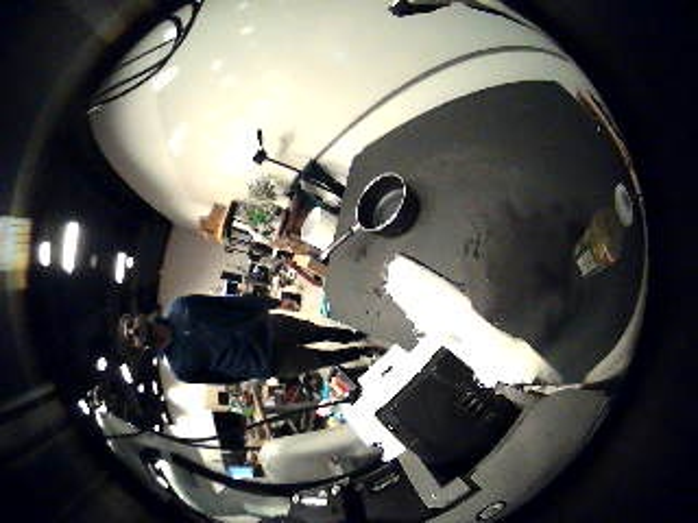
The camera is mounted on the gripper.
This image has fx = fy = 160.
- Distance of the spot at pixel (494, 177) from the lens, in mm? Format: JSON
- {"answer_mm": 319}
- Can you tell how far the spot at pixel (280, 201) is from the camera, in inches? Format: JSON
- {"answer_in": 54.0}
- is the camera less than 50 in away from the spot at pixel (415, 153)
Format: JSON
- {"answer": true}
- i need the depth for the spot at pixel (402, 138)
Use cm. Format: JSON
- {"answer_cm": 63.3}
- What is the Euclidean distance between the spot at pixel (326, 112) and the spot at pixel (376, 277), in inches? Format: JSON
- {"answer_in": 32.0}
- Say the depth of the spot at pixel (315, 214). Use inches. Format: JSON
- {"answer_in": 52.6}
